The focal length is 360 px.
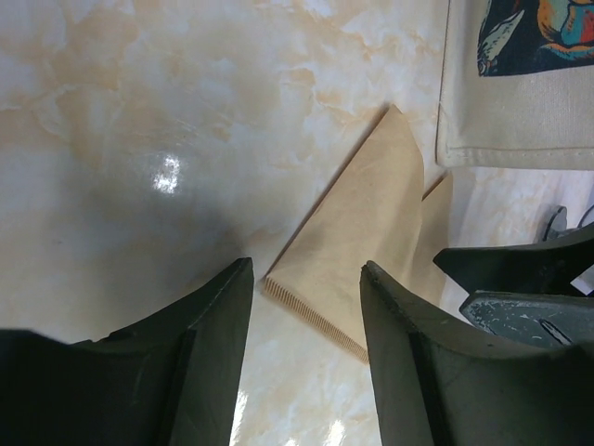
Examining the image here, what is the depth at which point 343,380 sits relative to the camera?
0.225 meters

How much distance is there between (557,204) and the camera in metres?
0.479

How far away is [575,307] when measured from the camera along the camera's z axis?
6.48 inches

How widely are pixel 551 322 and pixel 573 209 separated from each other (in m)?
0.488

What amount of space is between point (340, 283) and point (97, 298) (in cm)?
11.7

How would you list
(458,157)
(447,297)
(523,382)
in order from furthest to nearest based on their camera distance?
(447,297) > (458,157) > (523,382)

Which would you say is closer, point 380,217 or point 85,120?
point 85,120

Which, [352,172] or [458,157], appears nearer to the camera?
[352,172]

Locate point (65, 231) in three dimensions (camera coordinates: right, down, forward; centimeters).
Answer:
(-6.9, 0.2, 10.5)

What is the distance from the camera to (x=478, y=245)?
32.5 cm

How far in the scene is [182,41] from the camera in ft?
0.374

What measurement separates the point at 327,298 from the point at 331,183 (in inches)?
2.37

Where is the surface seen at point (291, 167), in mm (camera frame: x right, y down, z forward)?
(-4, -24, 156)

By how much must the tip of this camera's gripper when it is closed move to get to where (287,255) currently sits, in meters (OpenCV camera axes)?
(-0.008, -0.004, 0.016)

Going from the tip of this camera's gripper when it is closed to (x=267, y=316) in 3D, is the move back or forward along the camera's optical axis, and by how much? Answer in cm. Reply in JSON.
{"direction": "forward", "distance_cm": 1.8}

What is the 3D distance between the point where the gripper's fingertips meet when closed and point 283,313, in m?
0.036

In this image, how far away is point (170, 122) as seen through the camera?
11.7cm

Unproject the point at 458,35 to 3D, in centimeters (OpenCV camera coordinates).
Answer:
(9.3, -11.0, 21.1)

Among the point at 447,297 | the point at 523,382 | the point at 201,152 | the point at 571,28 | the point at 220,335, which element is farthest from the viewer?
the point at 447,297

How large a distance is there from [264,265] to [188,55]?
8.7 centimetres

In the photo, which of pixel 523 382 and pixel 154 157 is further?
pixel 154 157

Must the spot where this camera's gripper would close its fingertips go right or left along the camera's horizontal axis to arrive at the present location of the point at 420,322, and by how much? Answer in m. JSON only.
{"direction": "right", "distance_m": 0.026}

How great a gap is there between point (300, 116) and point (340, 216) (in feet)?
0.175

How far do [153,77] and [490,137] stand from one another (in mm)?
194

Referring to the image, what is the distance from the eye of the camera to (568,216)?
53.7cm

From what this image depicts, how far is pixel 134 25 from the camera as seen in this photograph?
0.104 metres

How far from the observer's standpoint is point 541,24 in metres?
0.171
